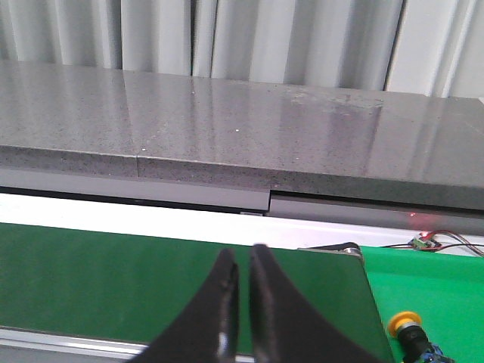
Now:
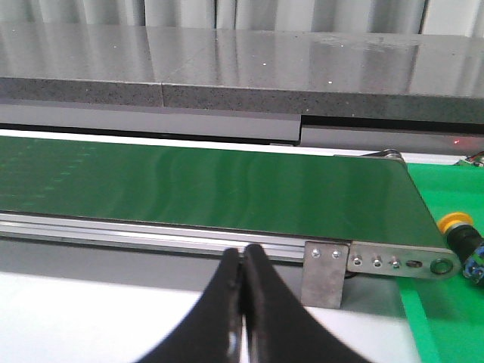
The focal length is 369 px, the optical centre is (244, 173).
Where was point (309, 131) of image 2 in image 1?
[278, 202]
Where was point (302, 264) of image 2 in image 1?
out of view
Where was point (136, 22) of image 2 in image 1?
[113, 63]
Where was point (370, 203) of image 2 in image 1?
[327, 313]
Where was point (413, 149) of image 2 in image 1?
[373, 222]
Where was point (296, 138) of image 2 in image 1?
[266, 208]
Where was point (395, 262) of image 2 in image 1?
out of view
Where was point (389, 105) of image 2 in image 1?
[350, 185]
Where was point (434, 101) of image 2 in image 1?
[391, 184]
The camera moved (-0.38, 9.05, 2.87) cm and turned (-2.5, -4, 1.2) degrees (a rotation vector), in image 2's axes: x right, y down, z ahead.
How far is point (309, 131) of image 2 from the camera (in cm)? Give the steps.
In image 1: (278, 202)
Lens distortion: small
Corrected for the turn = (278, 202) rotated by (2.5, 4, -1.2) degrees = (305, 185)
Shift in y = 185 - 131 = 54 px
Pixels from centre = 185 - 173 = 12 px
Depth = (focal length × move down - pixels from centre × move ahead) / shift = (369 × 9.05 - 12 × 2.87) / 54 = (3339.45 - 34.44) / 54 = 3305.01 / 54 = 61.2 cm
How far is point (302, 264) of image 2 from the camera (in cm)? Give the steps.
In image 1: out of view, so can't triangulate
Depth by eye ≈ 31.1 cm
